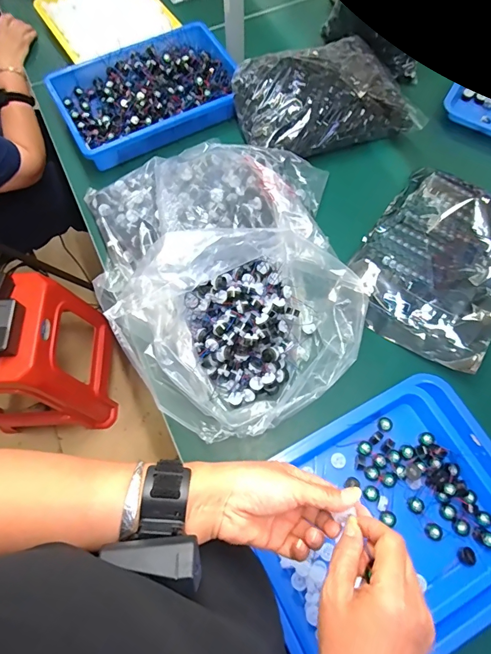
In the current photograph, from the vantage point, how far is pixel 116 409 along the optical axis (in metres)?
1.333

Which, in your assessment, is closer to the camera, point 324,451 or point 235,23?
point 324,451

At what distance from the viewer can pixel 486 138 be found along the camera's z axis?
81.8 cm

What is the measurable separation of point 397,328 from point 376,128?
16.61 inches

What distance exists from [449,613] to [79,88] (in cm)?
114.1

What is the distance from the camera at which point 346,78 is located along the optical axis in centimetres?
72.8

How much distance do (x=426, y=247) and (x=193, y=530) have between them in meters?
0.593

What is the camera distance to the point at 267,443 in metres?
0.591

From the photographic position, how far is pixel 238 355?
57.7cm

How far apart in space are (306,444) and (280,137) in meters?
0.558

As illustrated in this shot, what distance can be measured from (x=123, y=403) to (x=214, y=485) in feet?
3.704

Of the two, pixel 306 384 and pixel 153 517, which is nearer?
pixel 153 517

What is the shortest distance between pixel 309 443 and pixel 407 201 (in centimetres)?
48.4

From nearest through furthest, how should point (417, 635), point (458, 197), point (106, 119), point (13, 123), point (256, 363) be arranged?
point (417, 635), point (256, 363), point (458, 197), point (106, 119), point (13, 123)

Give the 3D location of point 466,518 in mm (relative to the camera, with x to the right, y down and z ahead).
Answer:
(309, 268, 539)

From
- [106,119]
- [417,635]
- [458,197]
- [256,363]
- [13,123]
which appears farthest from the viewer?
[13,123]

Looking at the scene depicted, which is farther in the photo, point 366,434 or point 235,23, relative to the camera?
point 235,23

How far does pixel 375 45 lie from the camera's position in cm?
83.0

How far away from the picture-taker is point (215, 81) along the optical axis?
32.04 inches

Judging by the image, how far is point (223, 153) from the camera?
0.690 meters

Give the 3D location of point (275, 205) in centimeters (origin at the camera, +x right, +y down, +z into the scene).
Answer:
(4.9, -19.7, 62.6)

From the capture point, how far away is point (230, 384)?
1.966ft

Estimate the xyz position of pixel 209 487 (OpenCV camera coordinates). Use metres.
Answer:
(-0.029, 0.129, 0.310)
